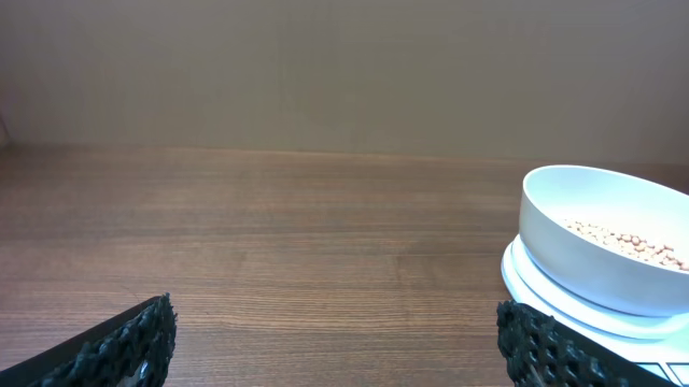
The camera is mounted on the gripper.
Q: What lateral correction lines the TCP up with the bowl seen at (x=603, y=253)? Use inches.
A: 7.2 in to the right
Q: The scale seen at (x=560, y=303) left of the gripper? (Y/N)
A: N
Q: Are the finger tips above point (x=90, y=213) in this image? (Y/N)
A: N
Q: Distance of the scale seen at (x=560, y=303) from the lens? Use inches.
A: 11.3 in
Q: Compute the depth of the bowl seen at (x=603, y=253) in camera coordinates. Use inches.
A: 9.6 in
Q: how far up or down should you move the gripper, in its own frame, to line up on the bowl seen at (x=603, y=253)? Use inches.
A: 2.9 in down
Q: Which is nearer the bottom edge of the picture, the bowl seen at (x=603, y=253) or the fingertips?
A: the fingertips
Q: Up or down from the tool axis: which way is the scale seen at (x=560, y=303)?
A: down
